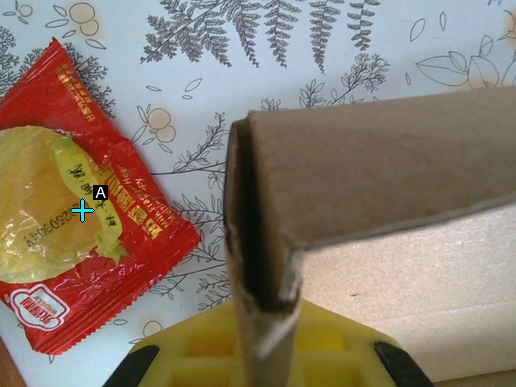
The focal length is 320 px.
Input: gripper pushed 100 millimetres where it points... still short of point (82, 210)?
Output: No.
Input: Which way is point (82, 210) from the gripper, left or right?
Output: left
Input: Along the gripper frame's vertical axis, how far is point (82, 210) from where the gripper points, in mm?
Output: You need 9 millimetres up.
